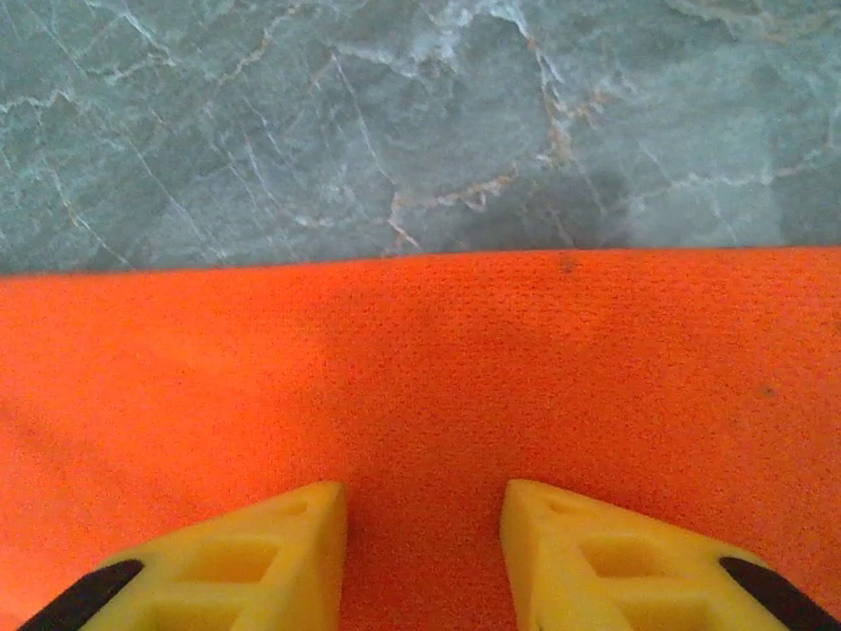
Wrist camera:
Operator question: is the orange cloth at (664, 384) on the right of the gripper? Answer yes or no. yes
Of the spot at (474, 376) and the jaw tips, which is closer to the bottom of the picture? the jaw tips
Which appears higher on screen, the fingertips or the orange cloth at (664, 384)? the orange cloth at (664, 384)
